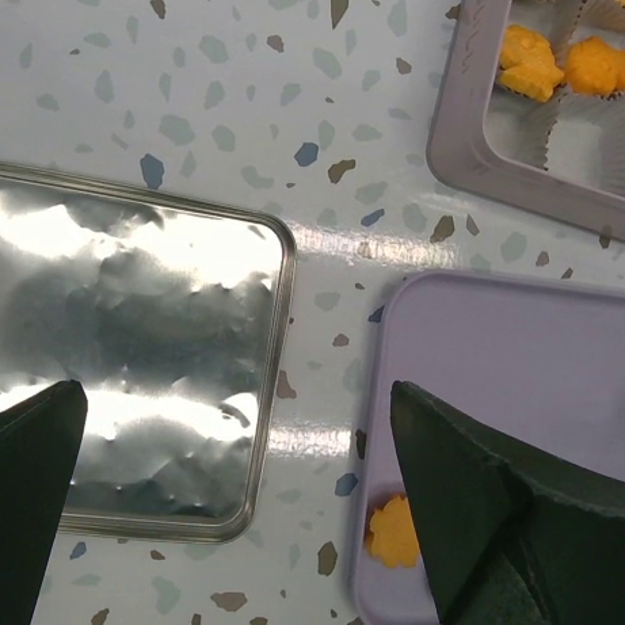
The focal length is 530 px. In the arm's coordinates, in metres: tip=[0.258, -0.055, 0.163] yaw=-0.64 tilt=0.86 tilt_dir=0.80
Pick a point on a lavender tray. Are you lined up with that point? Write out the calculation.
Lavender tray: pixel (547, 361)
Spot straight below the gripper: (203, 348)
Gap right in the image ≈ 0.218 m
Gap up in the image ≈ -0.008 m
Image right, in the arm's axes = (cos(yaw), sin(yaw)) = (cos(-0.64), sin(-0.64)) = (0.802, -0.597)
Image up, in the arm's axes = (-sin(yaw), cos(yaw)) = (0.597, 0.802)
Move = gap right × image right + gap up × image up = 0.218 × (0.802, -0.597) + (-0.008) × (0.597, 0.802) = (0.170, -0.137) m
Target = tip + move = (0.258, -0.055) + (0.170, -0.137) = (0.428, -0.192) m
Length of the move = √(0.170² + (-0.137)²) = 0.218 m
Lined up (within 0.02 m)? 0.218 ≥ 0.02, so no
